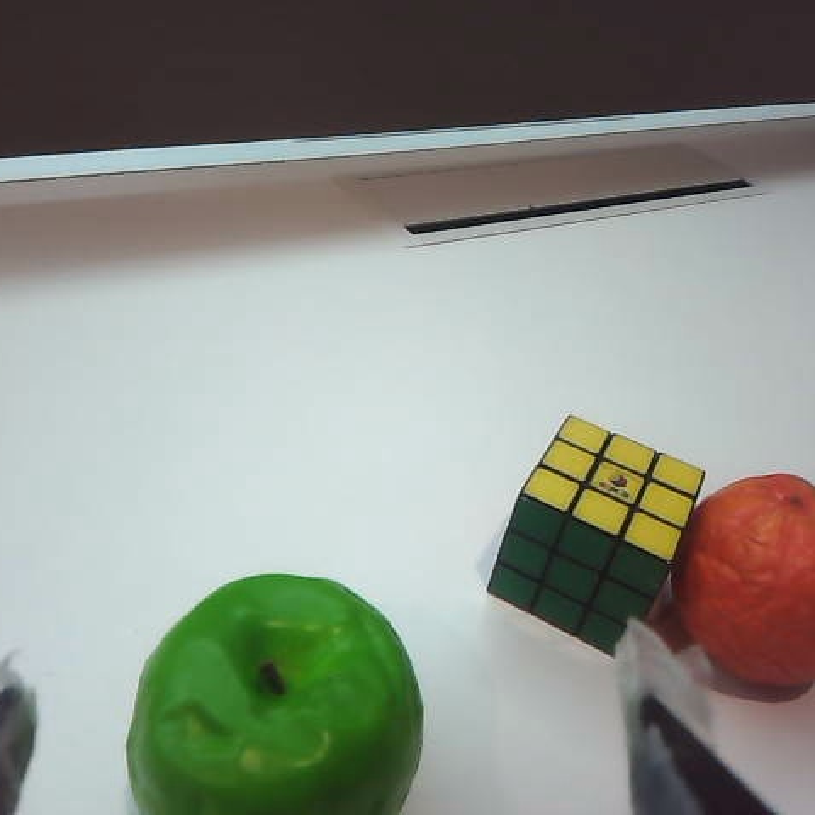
Does nudging the cube at [603, 510] toward the right edge of the picture mean closing in on the fruit at [780, 578] sideways?
yes

If you cropped inward from the right edge of this photo, which would be cut off first, the cube at [603, 510] or the fruit at [780, 578]?
the fruit

